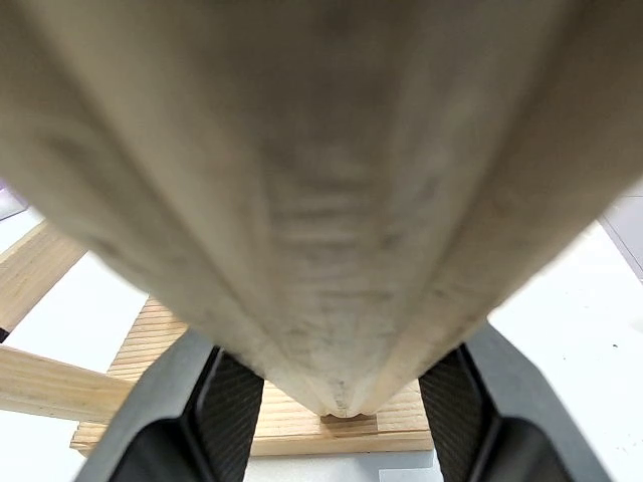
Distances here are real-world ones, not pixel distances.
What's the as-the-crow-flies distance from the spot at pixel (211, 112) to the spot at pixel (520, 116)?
~0.032 metres

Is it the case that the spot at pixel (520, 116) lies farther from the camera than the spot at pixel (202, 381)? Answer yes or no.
No

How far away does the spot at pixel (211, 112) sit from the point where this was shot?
Close to 0.031 metres.

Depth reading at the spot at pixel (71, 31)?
Roughly 0.027 metres.

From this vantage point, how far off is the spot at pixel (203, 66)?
Depth: 0.028 metres.

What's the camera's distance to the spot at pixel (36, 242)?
Somewhere near 0.138 metres.

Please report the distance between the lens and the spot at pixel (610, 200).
Approximately 0.037 metres.

